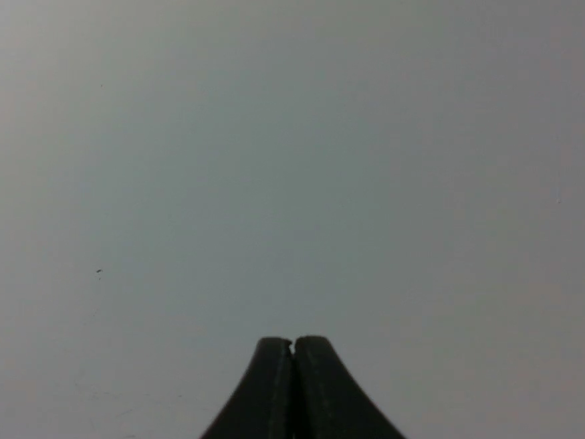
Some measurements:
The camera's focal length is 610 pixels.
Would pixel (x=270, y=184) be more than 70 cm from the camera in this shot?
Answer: no
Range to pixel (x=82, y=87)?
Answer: 56.9 cm
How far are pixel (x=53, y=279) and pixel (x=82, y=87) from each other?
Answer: 18.5 cm
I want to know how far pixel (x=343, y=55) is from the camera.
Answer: 56.2 cm
